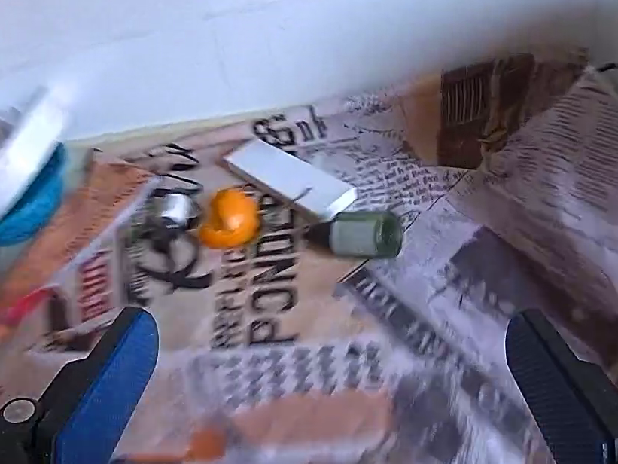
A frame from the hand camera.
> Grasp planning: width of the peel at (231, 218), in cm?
roughly 5.4 centimetres
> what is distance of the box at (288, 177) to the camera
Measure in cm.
47.1 centimetres from the camera.
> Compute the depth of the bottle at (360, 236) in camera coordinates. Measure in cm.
Somewhere near 37.4 centimetres.
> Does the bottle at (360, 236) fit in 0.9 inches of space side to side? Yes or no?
No.
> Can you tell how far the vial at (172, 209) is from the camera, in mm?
It's about 452 millimetres away.
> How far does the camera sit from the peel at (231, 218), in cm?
I'd say 41.4 centimetres.
